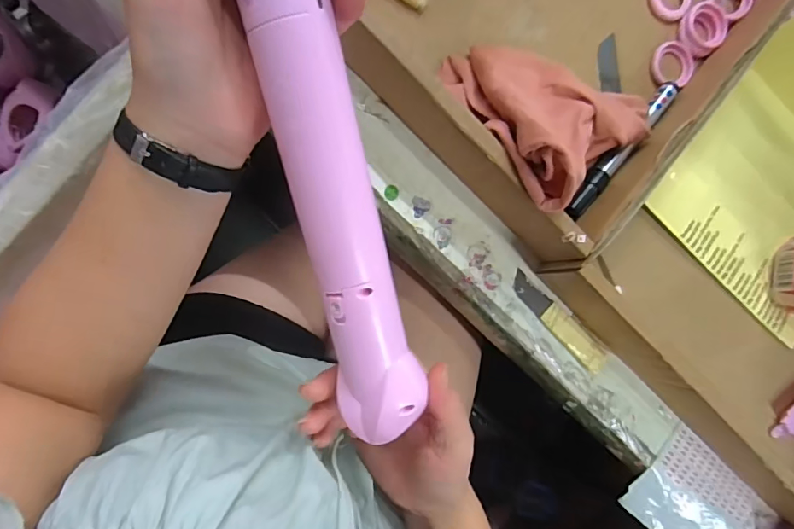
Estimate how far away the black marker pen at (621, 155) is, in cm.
38.1
